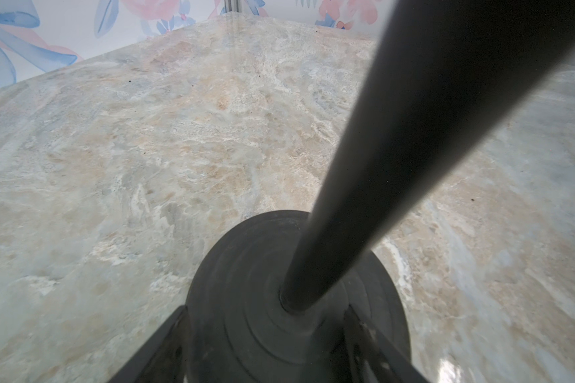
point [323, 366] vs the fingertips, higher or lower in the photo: lower
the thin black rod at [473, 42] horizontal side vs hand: right
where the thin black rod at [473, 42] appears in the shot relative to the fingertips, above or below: above
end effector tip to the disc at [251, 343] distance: 1.6 cm
